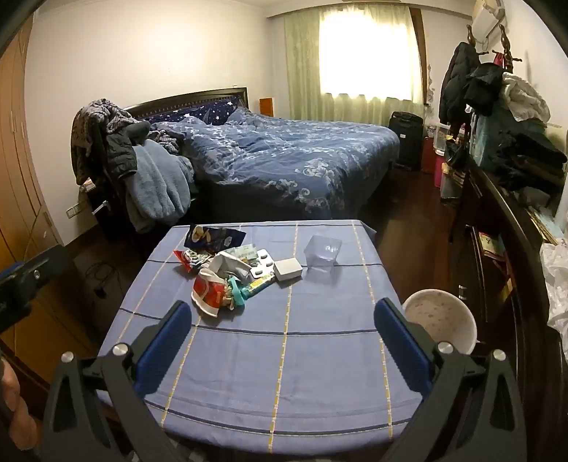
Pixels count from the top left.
What is the direct line distance between the counter near (320,367) and the foil blister pack near (262,264)? Give it in m. Leave out the unit.
=> 0.258
Please estimate how far the round white bin near (442,321) lies from the small white box near (288,269). Give it in m. Leave out the unit.
=> 0.473
Estimate the camera's range to the counter near (320,367). Give it in m. Leave out the unit.
=> 0.284
Estimate, in the real 3D scene, the distance from the crumpled red-and-white wrapper near (207,294) to the dark blue snack bag near (212,237). Give it in m. Leave out the unit.
=> 0.157
whether the crumpled red-and-white wrapper near (207,294) is farther from the viewer than the foil blister pack near (262,264)
=> nope
the spot at pixel (375,110) vs the round white bin near (442,321), which is further away
=> spot at pixel (375,110)
How far away does the dark blue snack bag near (212,237) sit from the point where this was shot? Give it in m. Leave out the unit.
=> 0.494
